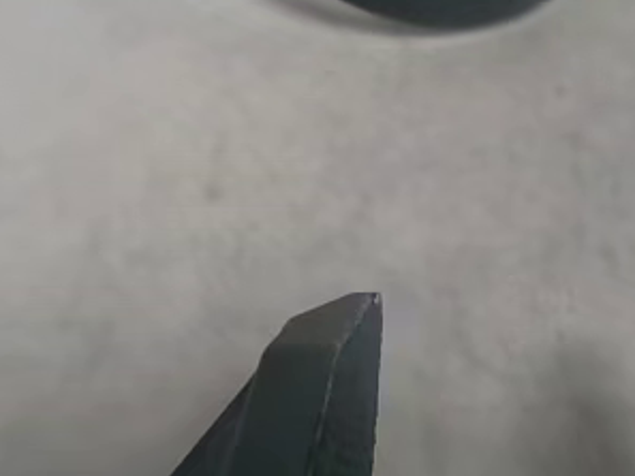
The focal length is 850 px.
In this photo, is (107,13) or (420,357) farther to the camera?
(107,13)

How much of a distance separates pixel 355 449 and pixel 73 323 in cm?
4.8

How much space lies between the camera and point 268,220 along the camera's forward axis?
13.3cm

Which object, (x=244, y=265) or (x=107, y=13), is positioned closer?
(x=244, y=265)

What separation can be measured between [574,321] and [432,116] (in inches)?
1.90

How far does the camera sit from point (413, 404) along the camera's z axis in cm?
11.2

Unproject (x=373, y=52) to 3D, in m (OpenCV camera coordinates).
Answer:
(0.011, -0.036, 0.162)

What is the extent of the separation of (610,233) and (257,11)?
8.3cm

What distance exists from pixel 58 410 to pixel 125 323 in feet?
0.049

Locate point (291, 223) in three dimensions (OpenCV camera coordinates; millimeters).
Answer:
(-4, -2, 133)

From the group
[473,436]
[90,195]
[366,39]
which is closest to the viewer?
[473,436]

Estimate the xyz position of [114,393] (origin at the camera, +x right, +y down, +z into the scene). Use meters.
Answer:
(-0.026, 0.020, 0.114)

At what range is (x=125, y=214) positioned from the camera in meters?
0.134

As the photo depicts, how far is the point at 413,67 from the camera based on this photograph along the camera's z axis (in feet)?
0.523

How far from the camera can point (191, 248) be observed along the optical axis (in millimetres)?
130

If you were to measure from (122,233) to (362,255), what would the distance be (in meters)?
0.036

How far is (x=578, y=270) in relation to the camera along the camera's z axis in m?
0.127

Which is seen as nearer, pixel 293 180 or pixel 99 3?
pixel 293 180

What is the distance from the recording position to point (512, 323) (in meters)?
0.120

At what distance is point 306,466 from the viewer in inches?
2.70

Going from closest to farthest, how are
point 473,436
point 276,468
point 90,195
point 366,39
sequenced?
point 276,468 → point 473,436 → point 90,195 → point 366,39

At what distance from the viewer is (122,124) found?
0.484 ft

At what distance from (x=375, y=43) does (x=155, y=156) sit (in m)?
0.049
